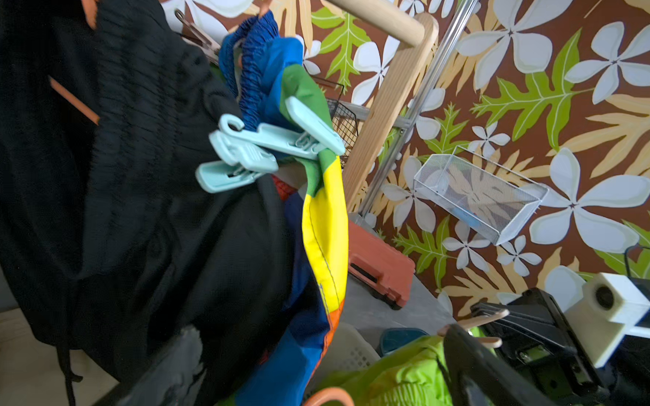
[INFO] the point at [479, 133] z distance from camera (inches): 29.0
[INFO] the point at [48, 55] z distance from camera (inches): 8.4
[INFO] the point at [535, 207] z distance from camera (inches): 25.0
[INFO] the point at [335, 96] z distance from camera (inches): 26.4
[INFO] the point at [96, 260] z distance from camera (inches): 8.0
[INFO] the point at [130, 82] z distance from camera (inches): 5.4
